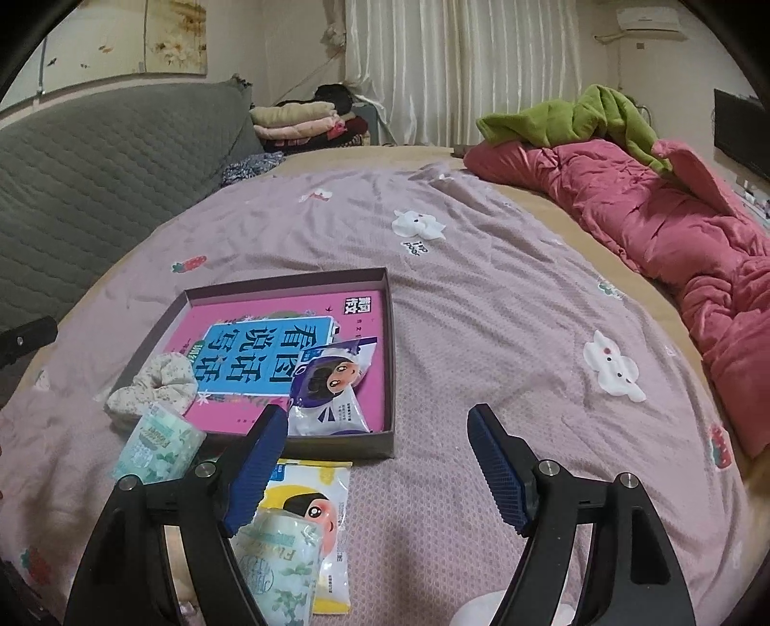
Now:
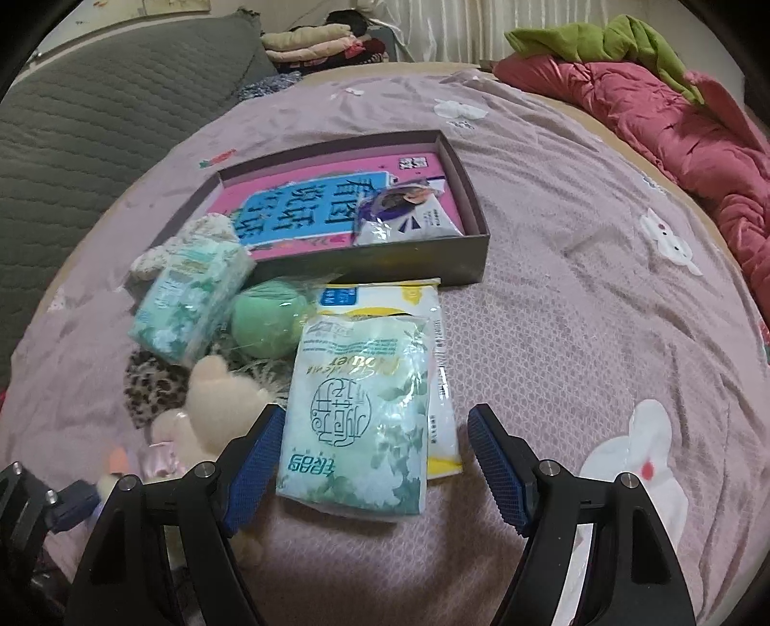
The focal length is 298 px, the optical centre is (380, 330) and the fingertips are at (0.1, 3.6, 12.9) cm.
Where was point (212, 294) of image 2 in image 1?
[174, 464]
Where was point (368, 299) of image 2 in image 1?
[292, 477]
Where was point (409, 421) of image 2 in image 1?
[297, 590]
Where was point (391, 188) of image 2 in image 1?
[326, 351]
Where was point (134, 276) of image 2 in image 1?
[111, 410]
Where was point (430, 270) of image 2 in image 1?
[346, 451]
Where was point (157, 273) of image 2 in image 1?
[130, 417]
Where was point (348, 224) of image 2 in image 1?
[287, 386]
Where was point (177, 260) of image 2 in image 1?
[145, 425]
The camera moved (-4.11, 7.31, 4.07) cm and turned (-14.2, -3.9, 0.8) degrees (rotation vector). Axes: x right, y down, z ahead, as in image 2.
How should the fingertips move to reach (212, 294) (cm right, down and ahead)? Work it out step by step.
Same point in image 1: (174, 464)
Lens distortion: too large to triangulate
Depth ≈ 14.1 cm
Right of the camera ≈ -9.0 cm
Down from the camera ≈ -1.9 cm
From the fingertips = (right, down, depth) − fingertips = (-9.0, -1.9, 14.1) − (0.1, 3.6, 12.9) = (-9.1, -5.5, 1.2) cm
Is that point where the fingertips would close? no
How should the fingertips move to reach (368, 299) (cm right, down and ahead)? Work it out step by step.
Same point in image 1: (292, 477)
Lens distortion: too large to triangulate
Depth ≈ 16.8 cm
Right of the camera = (x − centre x) × depth / focal length = (368 − 380) × 16.8 / 298 = -0.7 cm
Down from the camera = (y − centre y) × depth / focal length = (299 − 330) × 16.8 / 298 = -1.7 cm
From the fingertips = (right, down, depth) − fingertips = (-0.7, -1.7, 16.8) − (0.1, 3.6, 12.9) = (-0.8, -5.3, 3.9) cm
Is that point where the fingertips would close? no
